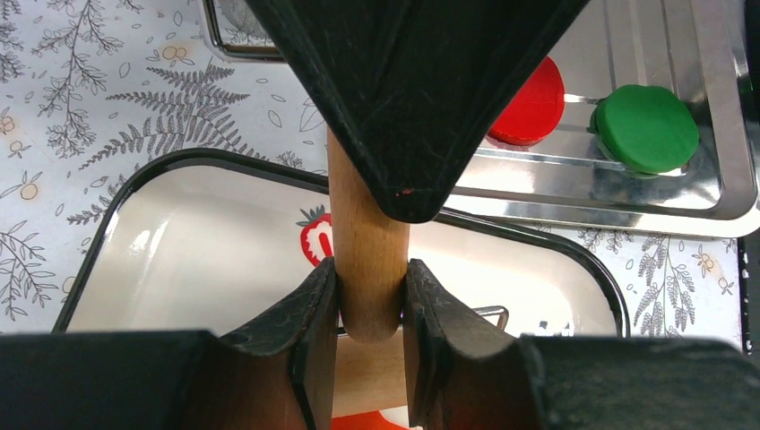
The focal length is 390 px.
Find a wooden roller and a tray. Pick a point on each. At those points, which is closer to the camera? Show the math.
Wooden roller: at (370, 237), depth ~ 10.7 cm
Tray: at (650, 42), depth ~ 26.3 cm
Comparison: 10.7 < 26.3
Closer to the camera: wooden roller
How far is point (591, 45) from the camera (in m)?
0.257
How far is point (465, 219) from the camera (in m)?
0.203
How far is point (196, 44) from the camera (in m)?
0.230
